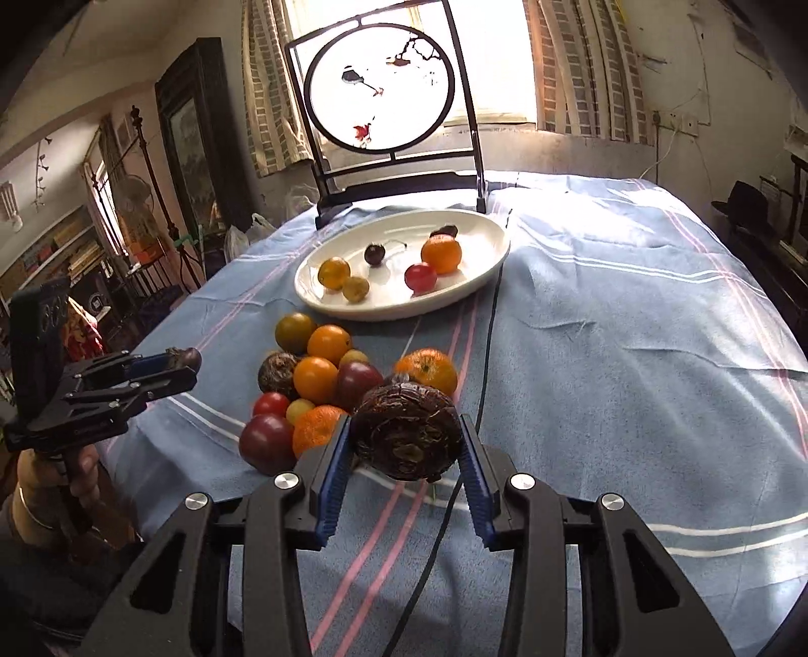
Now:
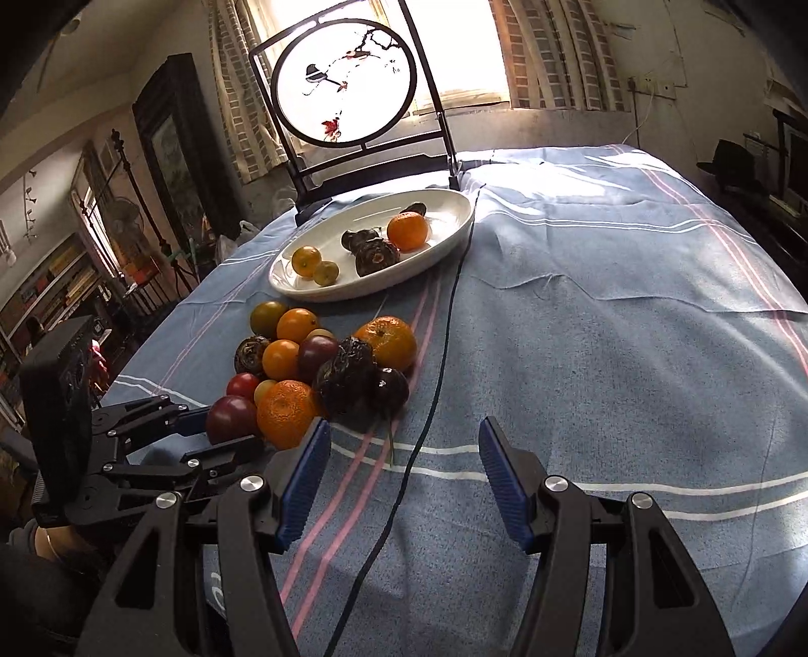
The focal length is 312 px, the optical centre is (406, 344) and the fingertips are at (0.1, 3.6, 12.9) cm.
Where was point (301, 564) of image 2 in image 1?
[345, 594]
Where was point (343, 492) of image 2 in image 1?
[385, 524]
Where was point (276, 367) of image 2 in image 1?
[309, 386]
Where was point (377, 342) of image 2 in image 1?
[423, 377]
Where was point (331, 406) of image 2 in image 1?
[374, 438]
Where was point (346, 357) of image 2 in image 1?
[399, 394]
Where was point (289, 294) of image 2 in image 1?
[317, 307]
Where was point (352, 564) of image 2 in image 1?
[400, 595]
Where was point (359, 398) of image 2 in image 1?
[402, 431]
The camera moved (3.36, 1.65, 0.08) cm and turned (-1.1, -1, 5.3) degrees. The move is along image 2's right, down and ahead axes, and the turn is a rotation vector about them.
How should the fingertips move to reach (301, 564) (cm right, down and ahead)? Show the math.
Match in image 1: (345, 594)
Lens distortion: too large to triangulate
Depth ~ 11.5 cm
Right of the camera ~ -5.0 cm
Down from the camera ~ 10.5 cm
From the fingertips = (right, down, depth) - fingertips = (-5.0, 10.5, 11.5) - (0.1, 3.6, 12.9) = (-5.1, 6.9, -1.4) cm
Between the fingers? no
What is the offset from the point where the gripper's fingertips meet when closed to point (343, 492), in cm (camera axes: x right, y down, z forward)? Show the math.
Match in image 1: (385, 524)
Lens distortion: too large to triangulate
Depth ~ 15.1 cm
Right of the camera ~ -3.3 cm
Down from the camera ~ 7.9 cm
From the fingertips = (right, down, depth) - fingertips = (-3.3, 7.9, 15.1) - (0.1, 3.6, 12.9) = (-3.4, 4.3, 2.2) cm
Between the fingers? no
